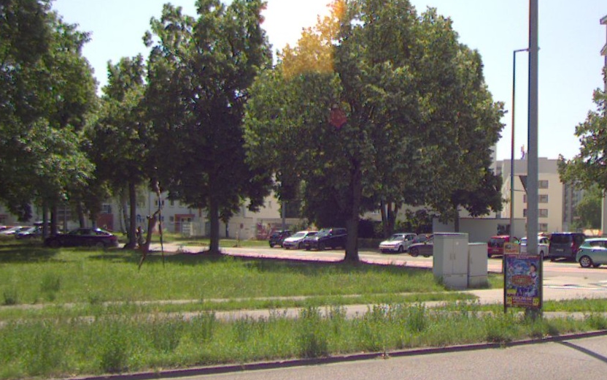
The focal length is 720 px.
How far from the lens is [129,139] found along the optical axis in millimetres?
43566

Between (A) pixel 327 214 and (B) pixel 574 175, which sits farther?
(A) pixel 327 214

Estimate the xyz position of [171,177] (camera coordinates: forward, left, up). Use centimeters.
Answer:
(3721, 674, 57)

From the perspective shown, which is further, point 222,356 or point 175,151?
point 175,151

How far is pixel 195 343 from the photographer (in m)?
8.83

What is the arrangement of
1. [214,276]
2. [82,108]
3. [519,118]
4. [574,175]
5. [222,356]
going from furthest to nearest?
1. [574,175]
2. [82,108]
3. [214,276]
4. [519,118]
5. [222,356]

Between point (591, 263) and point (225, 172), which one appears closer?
point (591, 263)

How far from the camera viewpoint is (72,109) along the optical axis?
53.0 metres

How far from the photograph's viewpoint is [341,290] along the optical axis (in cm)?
1744

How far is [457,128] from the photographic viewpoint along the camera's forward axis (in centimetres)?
3089

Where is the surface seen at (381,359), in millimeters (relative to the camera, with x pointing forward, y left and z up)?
(8802, -982, -2024)

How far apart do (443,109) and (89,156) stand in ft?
77.2

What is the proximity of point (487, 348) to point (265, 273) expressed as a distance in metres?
12.8

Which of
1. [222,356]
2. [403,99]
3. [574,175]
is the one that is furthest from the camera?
[574,175]

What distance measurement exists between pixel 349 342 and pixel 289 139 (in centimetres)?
2198

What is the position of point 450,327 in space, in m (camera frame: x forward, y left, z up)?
(10.34, -2.16, -1.93)

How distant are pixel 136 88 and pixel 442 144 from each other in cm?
2252

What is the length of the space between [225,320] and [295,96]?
74.1ft

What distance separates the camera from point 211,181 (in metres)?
37.5

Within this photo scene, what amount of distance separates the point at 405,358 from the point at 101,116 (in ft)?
127

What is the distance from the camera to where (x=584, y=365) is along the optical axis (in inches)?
324

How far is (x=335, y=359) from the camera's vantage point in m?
8.88

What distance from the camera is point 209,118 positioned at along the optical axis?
3723 cm
